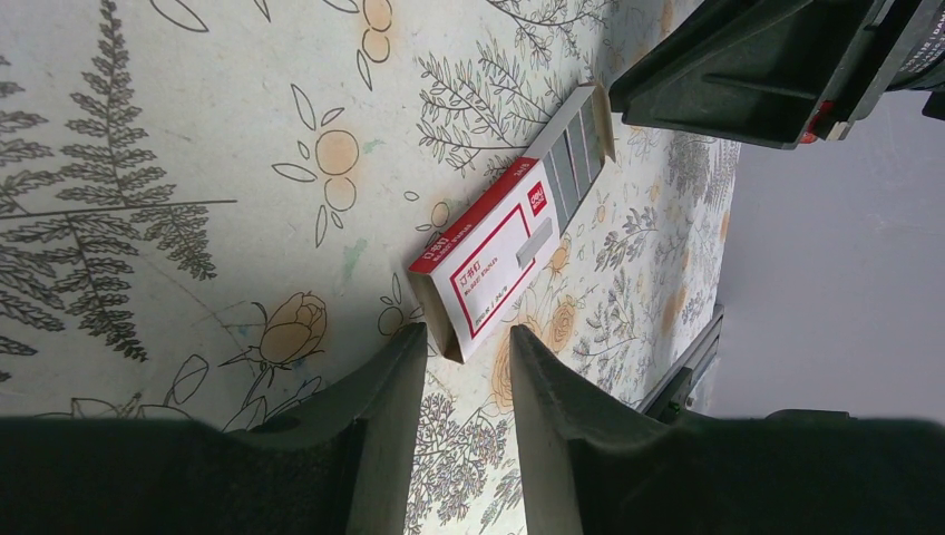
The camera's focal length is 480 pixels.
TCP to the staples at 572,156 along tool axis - 7.9 centimetres
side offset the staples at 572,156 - right 4.2 centimetres
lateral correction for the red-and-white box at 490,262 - right 0.7 centimetres
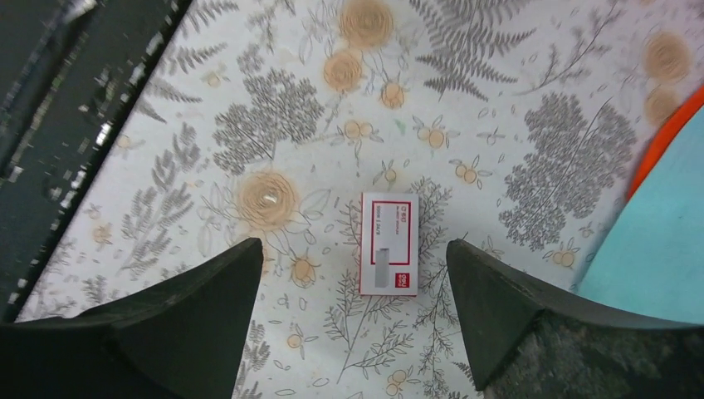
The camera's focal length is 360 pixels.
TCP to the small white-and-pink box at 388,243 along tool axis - 5.2 centimetres
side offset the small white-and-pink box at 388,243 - right 2.3 centimetres
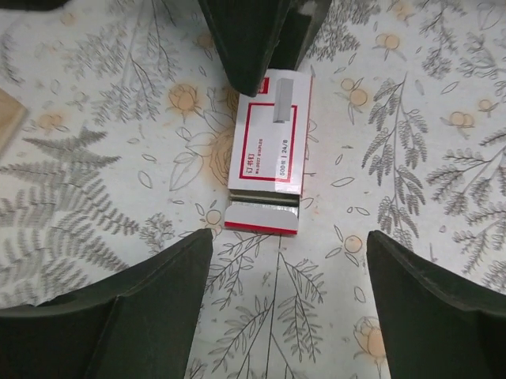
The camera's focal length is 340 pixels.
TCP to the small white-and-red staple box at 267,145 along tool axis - 5.2 centimetres
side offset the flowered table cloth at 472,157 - right 10.3 centimetres
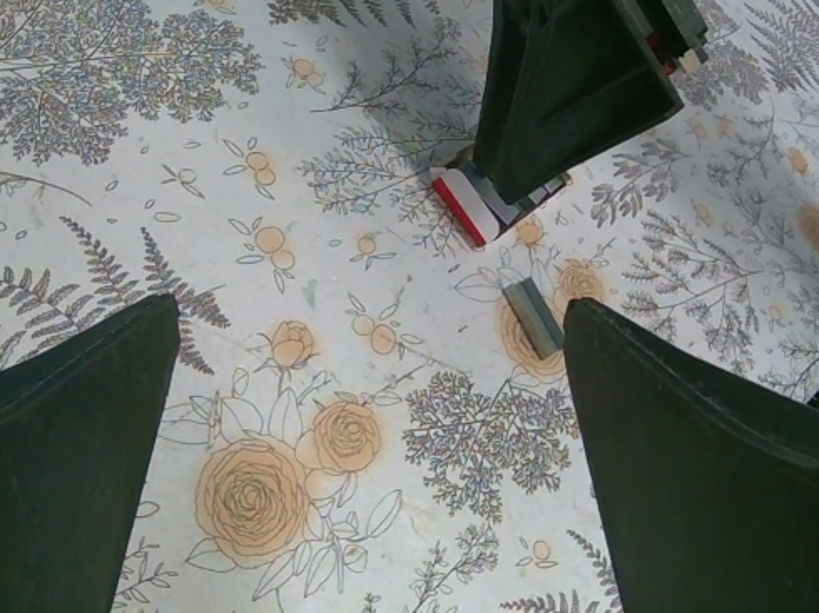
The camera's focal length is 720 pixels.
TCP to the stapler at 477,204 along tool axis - 13.7 centimetres
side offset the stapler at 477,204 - right 4.5 centimetres
